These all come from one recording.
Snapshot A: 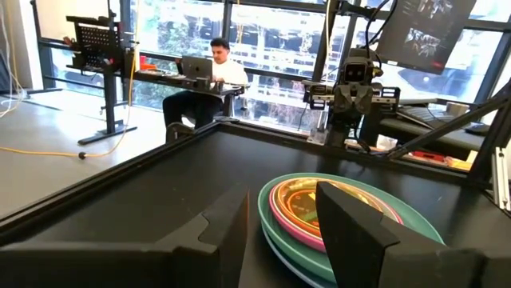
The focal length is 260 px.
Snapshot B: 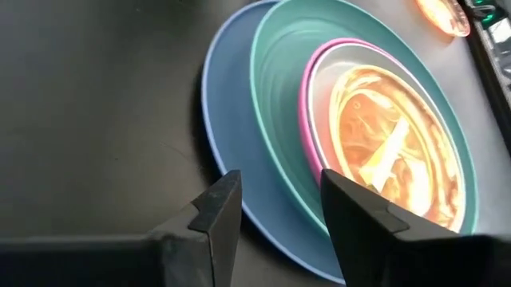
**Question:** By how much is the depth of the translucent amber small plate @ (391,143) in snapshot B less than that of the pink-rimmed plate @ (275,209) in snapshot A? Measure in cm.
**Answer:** 14.6 cm

